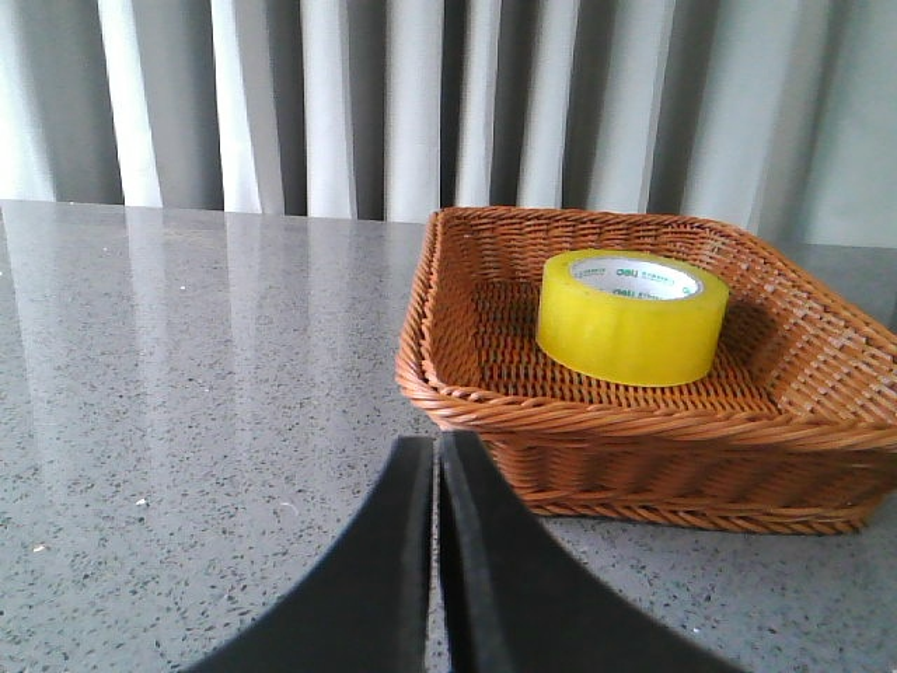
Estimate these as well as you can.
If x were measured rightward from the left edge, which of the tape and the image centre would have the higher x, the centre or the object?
the object
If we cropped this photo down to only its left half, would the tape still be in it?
no
